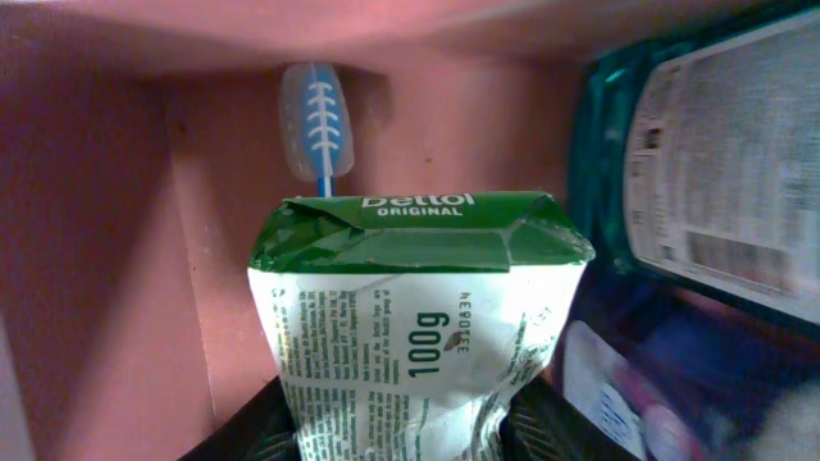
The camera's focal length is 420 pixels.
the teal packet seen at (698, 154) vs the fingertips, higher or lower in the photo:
higher
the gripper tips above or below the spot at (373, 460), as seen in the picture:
above
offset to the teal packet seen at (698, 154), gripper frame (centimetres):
right by 6.8, up by 4.6, forward by 2.4
